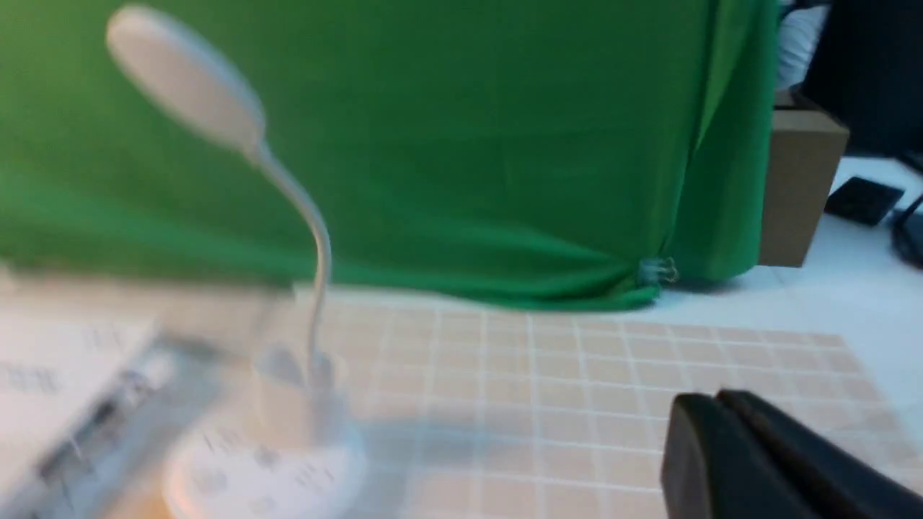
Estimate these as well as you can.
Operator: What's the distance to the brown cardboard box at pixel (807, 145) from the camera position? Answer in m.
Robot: 0.672 metres
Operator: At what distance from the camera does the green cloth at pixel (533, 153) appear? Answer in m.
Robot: 0.606 metres
